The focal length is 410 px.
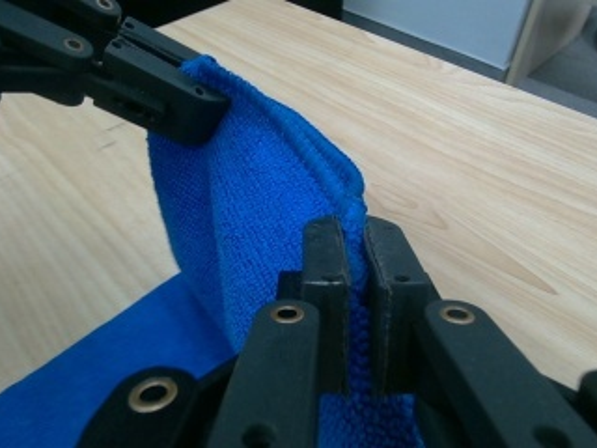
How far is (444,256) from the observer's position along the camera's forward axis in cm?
24.5

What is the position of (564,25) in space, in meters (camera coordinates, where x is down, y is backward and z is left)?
(-0.734, -1.445, -0.982)

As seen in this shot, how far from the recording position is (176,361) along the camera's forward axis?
0.676 ft

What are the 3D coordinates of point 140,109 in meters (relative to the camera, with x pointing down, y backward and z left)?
(-0.037, -0.131, 0.050)

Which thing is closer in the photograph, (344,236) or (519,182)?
(344,236)

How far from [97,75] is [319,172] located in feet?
0.248

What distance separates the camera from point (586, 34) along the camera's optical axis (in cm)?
162.8

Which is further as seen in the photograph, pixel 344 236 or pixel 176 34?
pixel 176 34

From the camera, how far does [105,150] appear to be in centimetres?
33.3

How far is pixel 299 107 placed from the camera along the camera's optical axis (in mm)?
358

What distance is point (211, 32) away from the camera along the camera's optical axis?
1.535 feet

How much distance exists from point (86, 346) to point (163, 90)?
0.498 ft

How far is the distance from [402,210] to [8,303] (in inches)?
9.76

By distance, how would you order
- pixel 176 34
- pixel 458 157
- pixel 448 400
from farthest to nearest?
pixel 176 34 > pixel 458 157 > pixel 448 400

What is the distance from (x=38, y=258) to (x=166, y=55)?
0.626 ft

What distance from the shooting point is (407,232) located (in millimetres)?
259

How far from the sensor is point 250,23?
0.478 metres

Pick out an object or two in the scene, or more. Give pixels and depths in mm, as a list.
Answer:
- counter [497,159]: 300 mm
- cloth [247,204]: 114 mm
